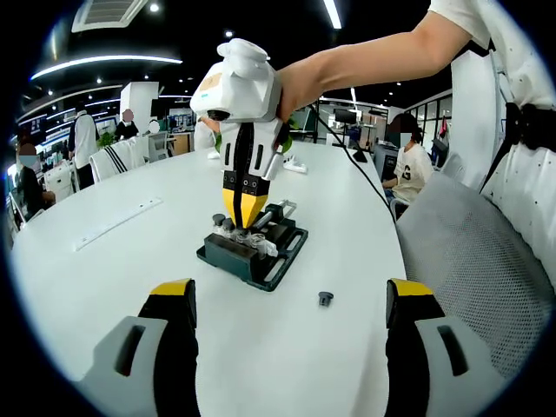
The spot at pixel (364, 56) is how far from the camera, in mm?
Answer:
Approx. 148 millimetres.
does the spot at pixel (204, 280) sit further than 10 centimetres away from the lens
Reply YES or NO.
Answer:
YES.
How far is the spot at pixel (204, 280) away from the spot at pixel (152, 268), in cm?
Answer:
Approx. 9.4 centimetres.
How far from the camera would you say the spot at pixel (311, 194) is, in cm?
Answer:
Approx. 52.9 centimetres.
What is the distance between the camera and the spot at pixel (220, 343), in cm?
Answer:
Approx. 13.8 centimetres.
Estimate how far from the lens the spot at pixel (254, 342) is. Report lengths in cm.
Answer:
Approx. 14.6 centimetres.
